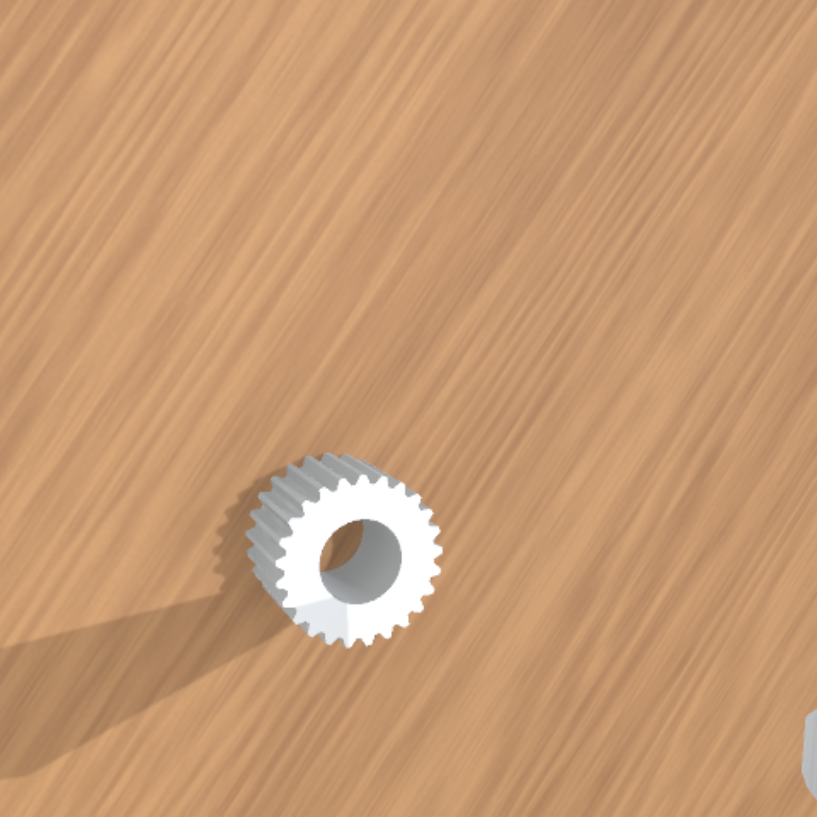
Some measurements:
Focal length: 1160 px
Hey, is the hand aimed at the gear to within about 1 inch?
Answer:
yep
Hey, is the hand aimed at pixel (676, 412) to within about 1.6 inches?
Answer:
nope
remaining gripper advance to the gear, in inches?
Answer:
2.9
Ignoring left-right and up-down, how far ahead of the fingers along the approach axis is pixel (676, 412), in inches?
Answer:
3.9
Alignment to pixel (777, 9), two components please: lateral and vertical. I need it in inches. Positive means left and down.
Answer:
-3.3, -3.3
